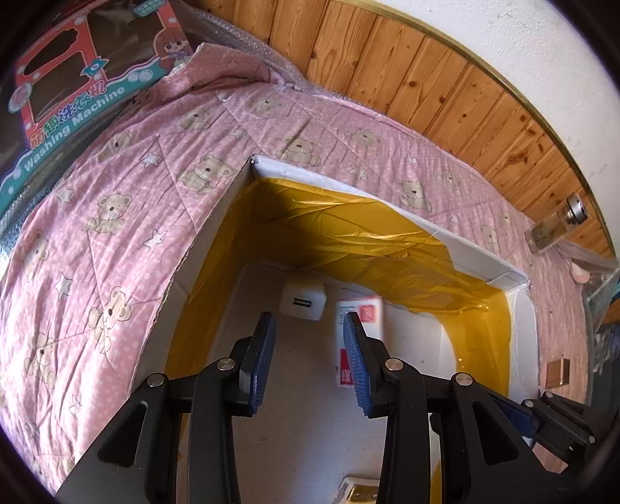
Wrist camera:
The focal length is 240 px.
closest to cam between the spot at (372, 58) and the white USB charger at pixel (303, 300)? the white USB charger at pixel (303, 300)
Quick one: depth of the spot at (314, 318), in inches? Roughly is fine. 7 in
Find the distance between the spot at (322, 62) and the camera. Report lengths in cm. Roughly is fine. 35 cm
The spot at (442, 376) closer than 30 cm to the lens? yes
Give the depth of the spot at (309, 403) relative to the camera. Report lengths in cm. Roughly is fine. 17 cm
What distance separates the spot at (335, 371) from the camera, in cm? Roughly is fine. 19 cm
